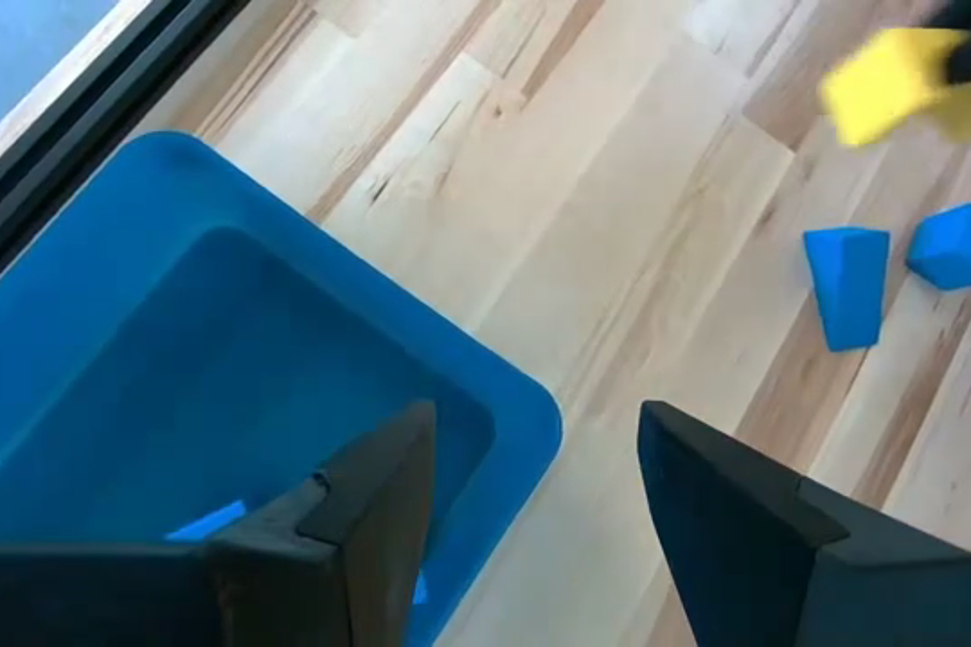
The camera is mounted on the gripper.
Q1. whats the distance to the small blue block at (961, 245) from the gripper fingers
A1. Distance is 29.7 centimetres.

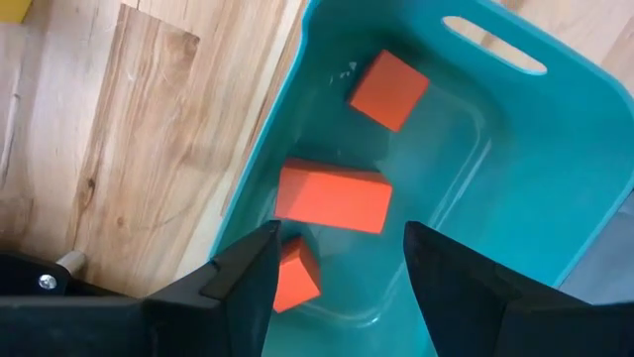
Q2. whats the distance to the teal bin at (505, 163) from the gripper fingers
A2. Distance is 13.1 centimetres.

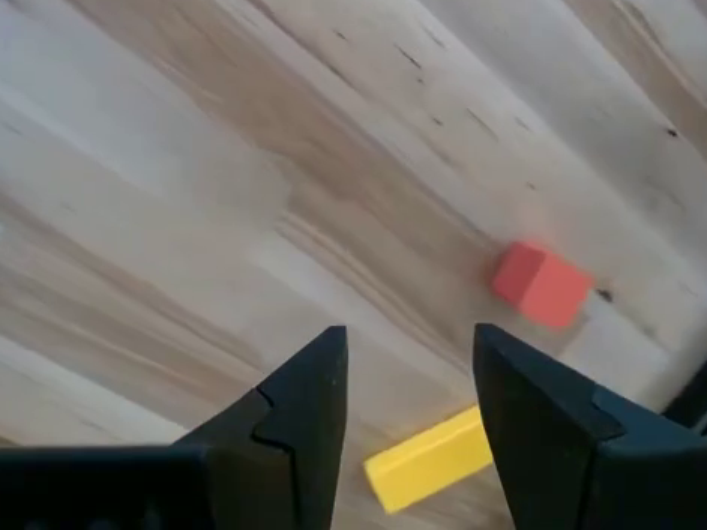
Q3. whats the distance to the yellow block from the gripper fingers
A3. Distance is 17.1 centimetres.

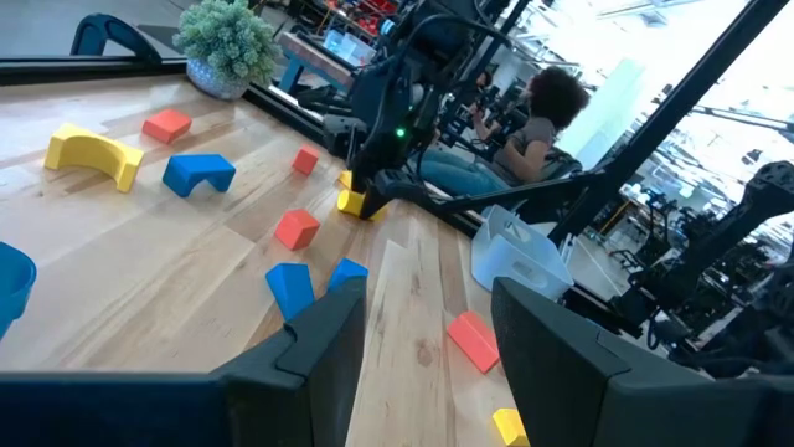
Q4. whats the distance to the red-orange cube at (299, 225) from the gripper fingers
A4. Distance is 32.6 centimetres.

